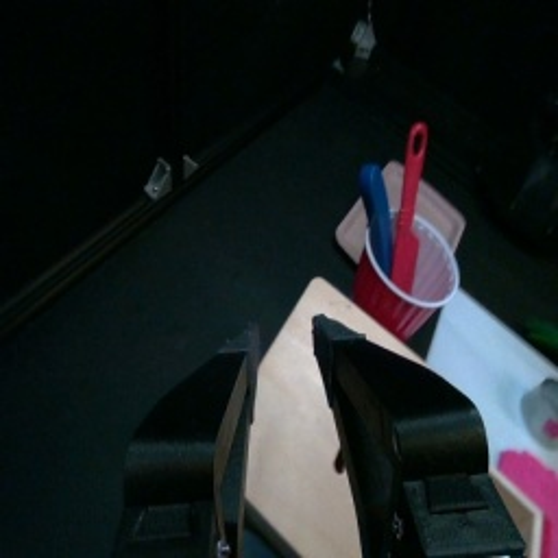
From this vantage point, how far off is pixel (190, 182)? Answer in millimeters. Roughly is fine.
495 millimeters.
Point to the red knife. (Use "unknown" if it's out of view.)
(410, 164)
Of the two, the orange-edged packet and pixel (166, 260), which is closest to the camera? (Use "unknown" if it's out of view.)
unknown
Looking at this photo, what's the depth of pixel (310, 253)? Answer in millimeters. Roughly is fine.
495 millimeters.
